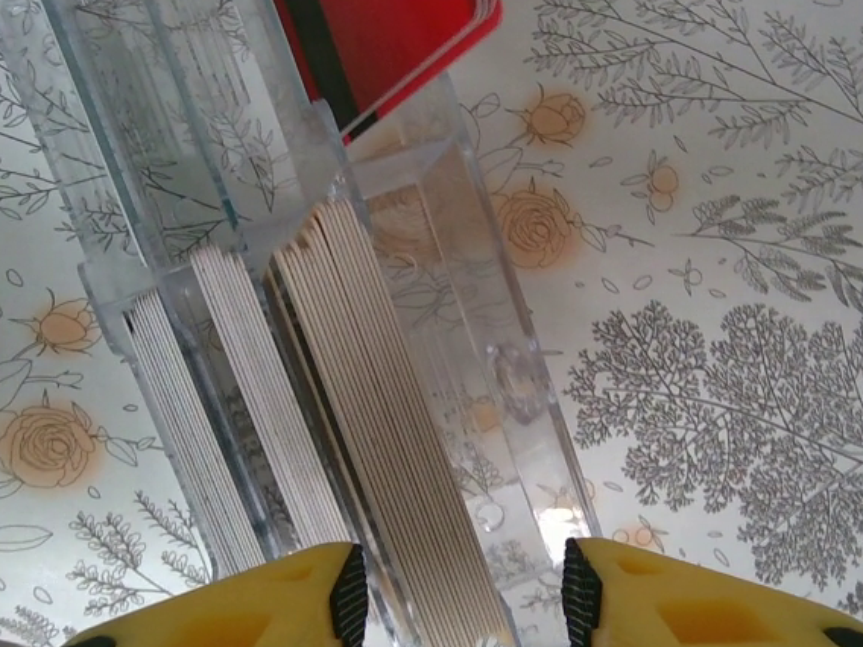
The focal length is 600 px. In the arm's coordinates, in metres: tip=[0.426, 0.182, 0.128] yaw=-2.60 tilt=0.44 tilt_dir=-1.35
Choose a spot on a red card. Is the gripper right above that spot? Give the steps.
Red card: pixel (379, 38)
Where the gripper would land: (453, 536)
Gap right in the image ≈ -0.013 m
Gap up in the image ≈ 0.089 m
Image right, in the arm's axes = (cos(yaw), sin(yaw)) = (cos(-2.60), sin(-2.60)) = (-0.857, -0.516)
Image up, in the arm's axes = (-sin(yaw), cos(yaw)) = (0.516, -0.857)
Move = gap right × image right + gap up × image up = -0.013 × (-0.857, -0.516) + 0.089 × (0.516, -0.857) = (0.057, -0.070) m
Goal = tip + move = (0.426, 0.182) + (0.057, -0.070) = (0.483, 0.112) m
Length of the move = √(0.057² + (-0.070)²) = 0.090 m
Lined up (within 0.02 m)? 0.090 ≥ 0.02, so no
